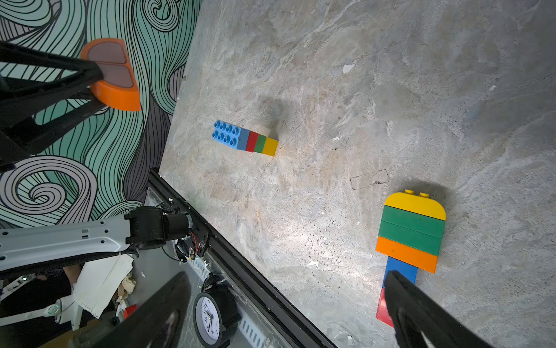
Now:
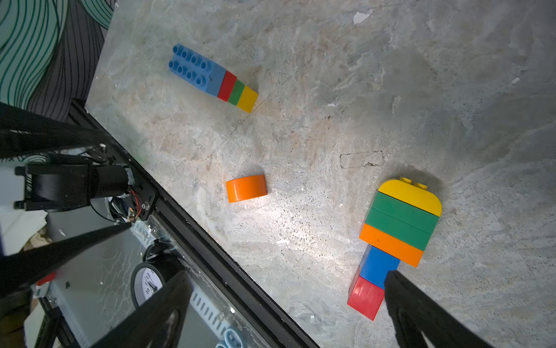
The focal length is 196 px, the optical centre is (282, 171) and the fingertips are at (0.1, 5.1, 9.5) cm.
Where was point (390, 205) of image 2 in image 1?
[397, 216]
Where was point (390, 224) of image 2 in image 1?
[401, 234]
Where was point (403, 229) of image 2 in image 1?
[414, 237]
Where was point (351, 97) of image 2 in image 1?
[351, 129]
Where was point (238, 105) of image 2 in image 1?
[263, 153]
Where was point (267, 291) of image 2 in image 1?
[304, 314]
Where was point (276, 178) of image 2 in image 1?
[300, 206]
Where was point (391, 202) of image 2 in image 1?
[398, 213]
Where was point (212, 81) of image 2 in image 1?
[241, 141]
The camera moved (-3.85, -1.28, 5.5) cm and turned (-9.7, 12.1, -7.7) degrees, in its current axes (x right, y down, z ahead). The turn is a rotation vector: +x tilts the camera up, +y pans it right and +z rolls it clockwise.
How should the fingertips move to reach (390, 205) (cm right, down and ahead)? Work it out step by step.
Same point in image 1: (397, 216)
Lens distortion: small
Without the rotation = (397, 216) rotated by (9.7, -12.1, 7.7) degrees = (341, 190)
Disparity in x = 341 − 390 = -49 px
Pixels from centre = 341 − 282 = 59 px
Depth = (focal length × move right − pixels from centre × move ahead) / disparity = (196 × (-3.85) − 59 × 5.5) / (-49) = (-754.6 − 324.5) / (-49) = -1079.1 / (-49) = 22.0 cm
Right of the camera ≈ 12.1 cm
Down from the camera ≈ 3.5 cm
From the fingertips = (right, down, depth) − fingertips = (12.1, 3.5, 22.0) − (0.1, 5.1, 9.5) = (12.0, -1.6, 12.5) cm
Between the fingers? no
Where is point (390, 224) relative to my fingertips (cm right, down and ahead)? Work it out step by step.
Same point in image 1: (401, 234)
Lens distortion: small
Without the rotation = (401, 234) rotated by (9.7, -12.1, 7.7) degrees = (341, 206)
Disparity in x = 341 − 390 = -49 px
Pixels from centre = 341 − 282 = 59 px
Depth = (focal length × move right − pixels from centre × move ahead) / disparity = (196 × (-3.85) − 59 × 5.5) / (-49) = (-754.6 − 324.5) / (-49) = -1079.1 / (-49) = 22.0 cm
Right of the camera ≈ 12.1 cm
Down from the camera ≈ 5.6 cm
From the fingertips = (right, down, depth) − fingertips = (12.1, 5.6, 22.0) − (0.1, 5.1, 9.5) = (12.0, 0.5, 12.5) cm
Between the fingers? no
